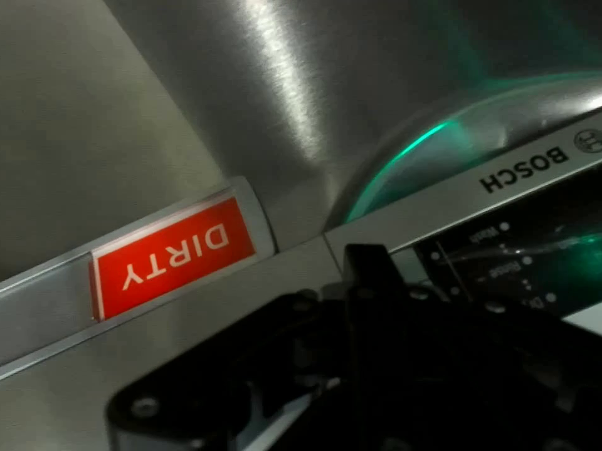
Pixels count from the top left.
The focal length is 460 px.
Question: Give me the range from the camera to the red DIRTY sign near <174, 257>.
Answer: 21.4 centimetres

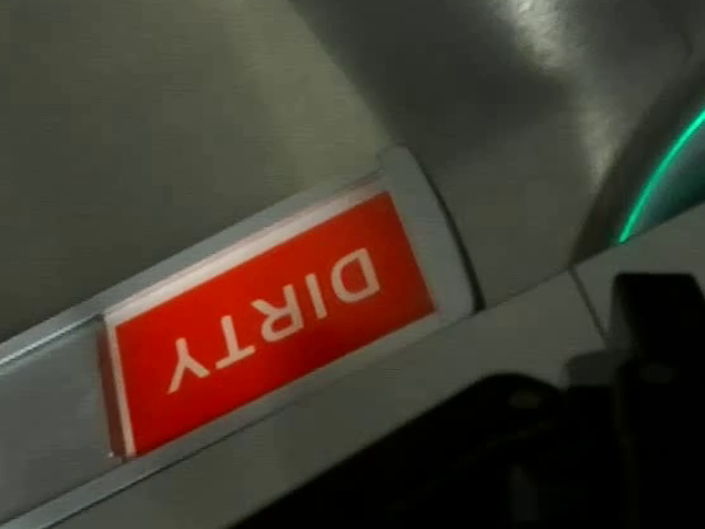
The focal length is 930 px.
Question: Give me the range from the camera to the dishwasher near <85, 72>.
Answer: 29.5 centimetres

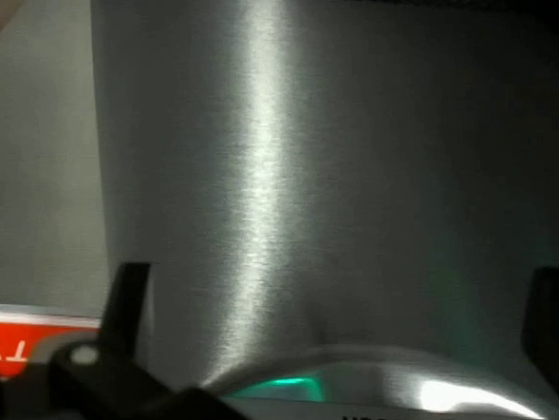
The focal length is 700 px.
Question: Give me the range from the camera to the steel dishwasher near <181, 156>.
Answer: 49.3 centimetres

